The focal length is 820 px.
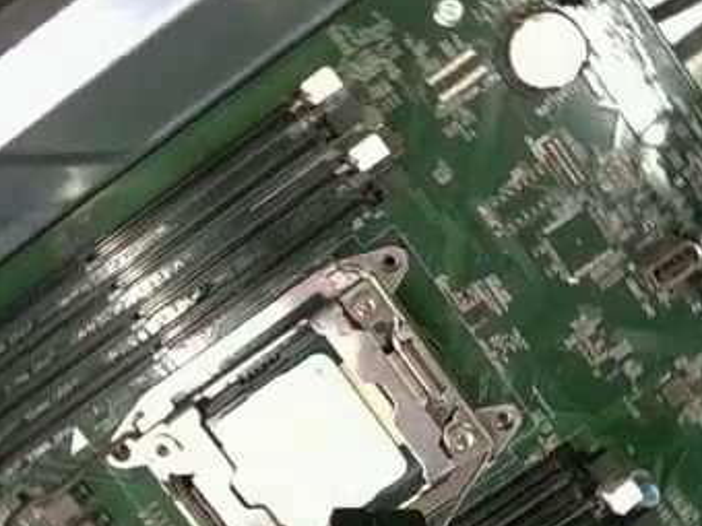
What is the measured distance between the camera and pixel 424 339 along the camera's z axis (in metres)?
0.235

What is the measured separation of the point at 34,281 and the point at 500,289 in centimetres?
13.2

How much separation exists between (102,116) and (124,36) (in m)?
0.079

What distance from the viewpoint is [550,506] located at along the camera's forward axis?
9.44 inches

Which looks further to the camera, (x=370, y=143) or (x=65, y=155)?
(x=370, y=143)

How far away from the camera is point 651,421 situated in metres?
0.242

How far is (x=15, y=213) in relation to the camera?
0.646 ft

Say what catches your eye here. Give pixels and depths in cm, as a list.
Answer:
- round coin battery (550, 44): 21.9 cm
- cpu (308, 436): 23.0 cm

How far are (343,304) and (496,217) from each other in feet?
0.162

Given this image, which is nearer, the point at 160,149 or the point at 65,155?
the point at 65,155

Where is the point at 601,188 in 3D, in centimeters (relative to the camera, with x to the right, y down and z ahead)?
(7.0, -2.1, 23.1)

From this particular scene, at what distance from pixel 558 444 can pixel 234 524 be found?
0.316ft

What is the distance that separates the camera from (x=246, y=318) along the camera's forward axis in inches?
9.11

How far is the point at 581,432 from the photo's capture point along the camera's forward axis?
0.242 metres

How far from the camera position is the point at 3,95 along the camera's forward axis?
0.075 m

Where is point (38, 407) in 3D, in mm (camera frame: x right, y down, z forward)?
(-90, 42, 234)

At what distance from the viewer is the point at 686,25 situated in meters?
0.240

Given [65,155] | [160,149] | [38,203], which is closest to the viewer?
[65,155]
